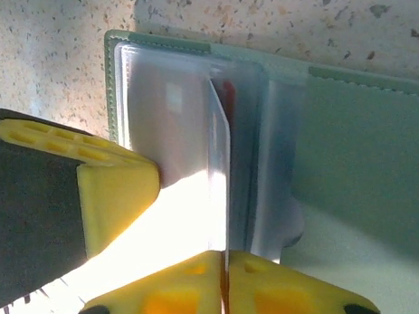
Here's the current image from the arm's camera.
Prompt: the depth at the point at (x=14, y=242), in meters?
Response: Roughly 0.12m from the viewpoint.

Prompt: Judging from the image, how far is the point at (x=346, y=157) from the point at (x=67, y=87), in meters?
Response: Around 0.17m.

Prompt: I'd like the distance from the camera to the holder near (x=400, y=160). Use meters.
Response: It's about 0.09m away.

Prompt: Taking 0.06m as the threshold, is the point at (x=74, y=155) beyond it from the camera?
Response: yes

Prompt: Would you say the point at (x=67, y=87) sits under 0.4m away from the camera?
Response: yes

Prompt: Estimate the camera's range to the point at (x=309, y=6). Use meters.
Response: It's 0.10m away.

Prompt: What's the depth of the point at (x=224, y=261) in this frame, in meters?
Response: Depth: 0.08m.

